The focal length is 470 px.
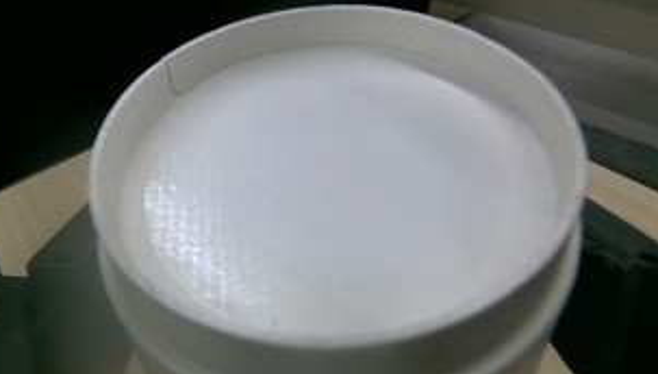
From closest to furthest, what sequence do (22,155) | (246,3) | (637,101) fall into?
(22,155) < (246,3) < (637,101)

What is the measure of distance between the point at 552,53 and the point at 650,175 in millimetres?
439

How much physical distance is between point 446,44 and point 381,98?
0.017 m

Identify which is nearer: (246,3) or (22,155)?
(22,155)

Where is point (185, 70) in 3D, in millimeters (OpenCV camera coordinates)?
(-27, -22, 87)

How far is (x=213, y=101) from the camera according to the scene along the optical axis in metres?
0.087

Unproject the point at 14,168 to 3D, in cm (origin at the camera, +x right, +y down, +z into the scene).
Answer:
(-57.2, -3.3, 80.5)

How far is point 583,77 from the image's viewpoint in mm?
1452

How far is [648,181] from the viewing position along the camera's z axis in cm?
132.1

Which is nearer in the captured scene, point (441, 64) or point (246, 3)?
point (441, 64)

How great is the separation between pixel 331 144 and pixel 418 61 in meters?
0.026

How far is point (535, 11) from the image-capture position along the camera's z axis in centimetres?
140.0

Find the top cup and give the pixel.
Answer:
(339, 192)

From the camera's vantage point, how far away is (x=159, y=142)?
0.267 ft

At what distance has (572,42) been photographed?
1419 millimetres

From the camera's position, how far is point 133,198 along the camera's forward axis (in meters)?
0.073

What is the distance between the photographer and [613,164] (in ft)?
4.510
